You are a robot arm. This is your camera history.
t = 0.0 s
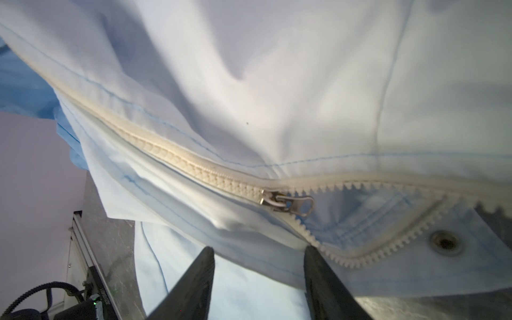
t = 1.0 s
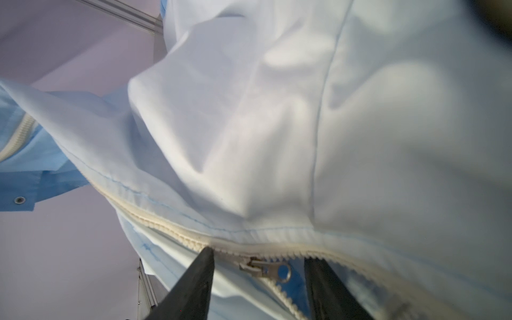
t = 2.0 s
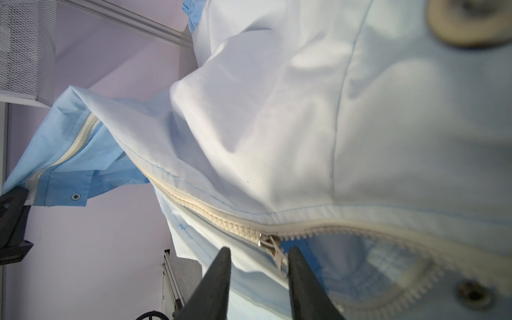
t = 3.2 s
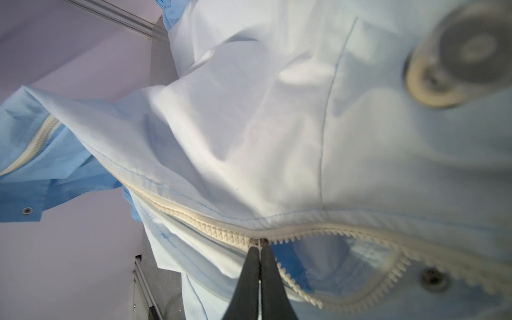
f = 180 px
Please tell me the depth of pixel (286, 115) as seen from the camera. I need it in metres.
0.119 m.

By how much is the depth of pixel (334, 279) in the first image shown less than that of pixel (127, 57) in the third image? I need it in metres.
0.501 m.

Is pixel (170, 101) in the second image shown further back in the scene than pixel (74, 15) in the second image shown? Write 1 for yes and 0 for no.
0

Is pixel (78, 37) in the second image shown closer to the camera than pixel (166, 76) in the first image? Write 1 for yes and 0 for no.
0

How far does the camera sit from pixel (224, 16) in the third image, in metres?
0.217 m.

